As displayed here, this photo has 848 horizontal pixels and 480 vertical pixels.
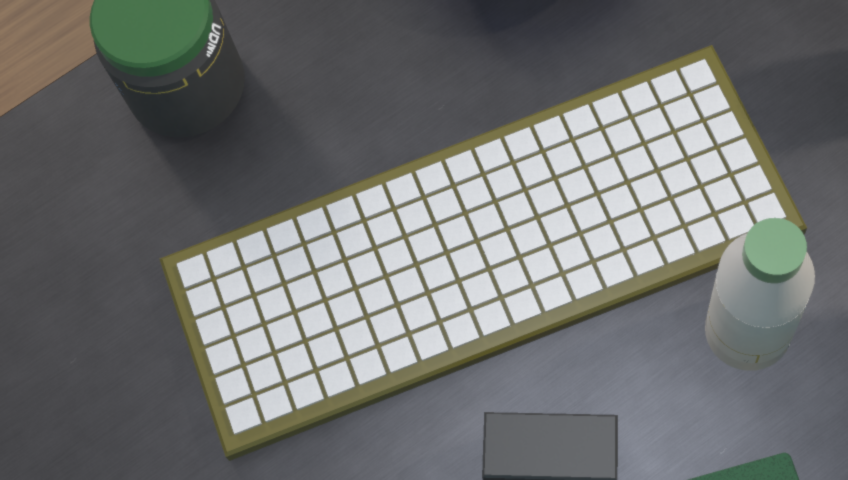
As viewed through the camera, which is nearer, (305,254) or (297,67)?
(305,254)

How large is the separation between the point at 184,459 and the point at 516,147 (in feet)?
0.875

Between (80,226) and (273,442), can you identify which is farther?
(80,226)

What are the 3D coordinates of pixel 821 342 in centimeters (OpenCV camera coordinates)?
(22.6, 5.8, 87.3)

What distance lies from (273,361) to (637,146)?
0.249 meters

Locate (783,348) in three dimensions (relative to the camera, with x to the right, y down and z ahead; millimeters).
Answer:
(199, 60, 850)

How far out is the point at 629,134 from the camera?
91.3 cm

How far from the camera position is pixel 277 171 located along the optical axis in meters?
0.945

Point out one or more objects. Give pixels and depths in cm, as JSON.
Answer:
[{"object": "keyboard", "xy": [472, 250], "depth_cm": 89.5}, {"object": "jar", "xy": [169, 62], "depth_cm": 87.4}]

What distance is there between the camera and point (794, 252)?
0.754 meters

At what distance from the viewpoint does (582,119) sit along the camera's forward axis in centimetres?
91.9

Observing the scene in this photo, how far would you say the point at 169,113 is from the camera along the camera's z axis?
0.921 m

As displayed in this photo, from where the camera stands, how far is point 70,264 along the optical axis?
93.5 centimetres

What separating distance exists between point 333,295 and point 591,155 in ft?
0.569

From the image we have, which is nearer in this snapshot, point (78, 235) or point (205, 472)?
point (205, 472)

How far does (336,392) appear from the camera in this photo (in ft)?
2.861

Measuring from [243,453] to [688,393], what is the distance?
0.255 m

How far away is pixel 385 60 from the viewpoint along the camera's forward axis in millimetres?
965
